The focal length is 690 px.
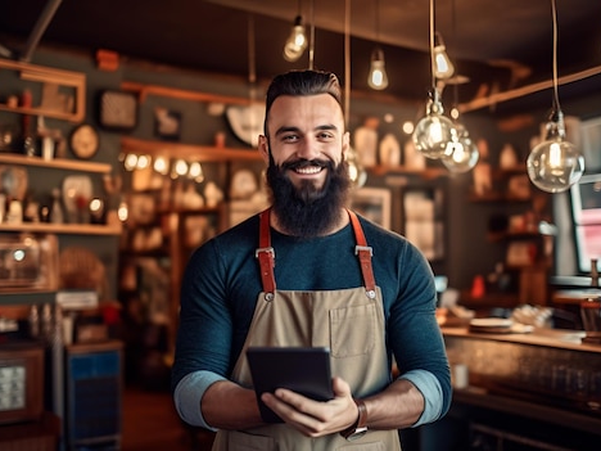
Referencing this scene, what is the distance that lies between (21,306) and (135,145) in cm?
174

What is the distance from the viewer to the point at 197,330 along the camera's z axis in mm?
1682

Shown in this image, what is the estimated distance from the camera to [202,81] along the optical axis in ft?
20.5

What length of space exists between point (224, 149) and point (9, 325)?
2394 mm

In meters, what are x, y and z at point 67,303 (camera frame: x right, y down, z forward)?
(-1.78, 0.60, 5.24)

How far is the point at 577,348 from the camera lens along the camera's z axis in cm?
323

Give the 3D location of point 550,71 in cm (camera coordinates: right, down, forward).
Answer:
(209, -129, 576)

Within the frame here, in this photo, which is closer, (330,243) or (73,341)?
(330,243)

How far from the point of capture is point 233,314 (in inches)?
68.6

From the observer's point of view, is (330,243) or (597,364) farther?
(597,364)

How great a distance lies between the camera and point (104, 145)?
5.57 meters

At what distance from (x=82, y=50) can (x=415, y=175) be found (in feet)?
12.6

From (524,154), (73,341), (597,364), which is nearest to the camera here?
(597,364)

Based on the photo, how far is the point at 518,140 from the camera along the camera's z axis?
785 cm

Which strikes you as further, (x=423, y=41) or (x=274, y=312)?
(x=423, y=41)

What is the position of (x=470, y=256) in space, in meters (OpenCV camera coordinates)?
(1.96, 0.35, 7.93)

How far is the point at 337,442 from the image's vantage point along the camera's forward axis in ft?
5.46

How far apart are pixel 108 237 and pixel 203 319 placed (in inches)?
161

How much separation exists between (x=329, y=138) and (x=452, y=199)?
6339 millimetres

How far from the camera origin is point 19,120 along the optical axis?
5.20 m

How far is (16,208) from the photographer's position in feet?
16.4

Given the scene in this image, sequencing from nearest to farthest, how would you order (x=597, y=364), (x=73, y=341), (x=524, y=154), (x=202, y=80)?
(x=597, y=364), (x=73, y=341), (x=202, y=80), (x=524, y=154)

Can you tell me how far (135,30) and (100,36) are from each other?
318 mm
